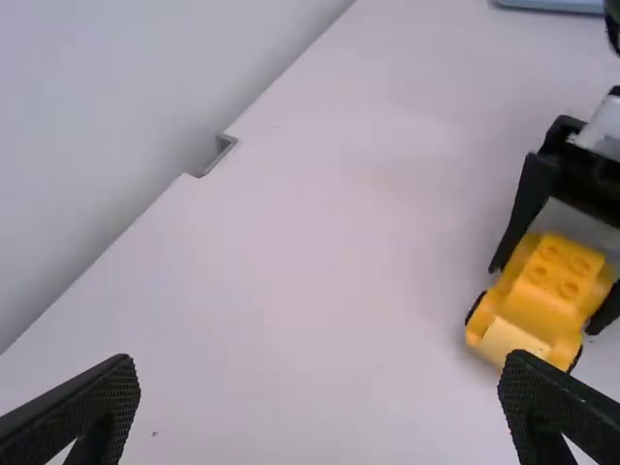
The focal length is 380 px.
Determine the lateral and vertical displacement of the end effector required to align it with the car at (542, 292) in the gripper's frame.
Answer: 12.6 cm right, 4.9 cm down
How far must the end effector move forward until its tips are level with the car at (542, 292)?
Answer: 10.7 cm
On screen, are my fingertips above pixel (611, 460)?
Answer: yes
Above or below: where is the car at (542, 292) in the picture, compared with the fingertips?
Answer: above
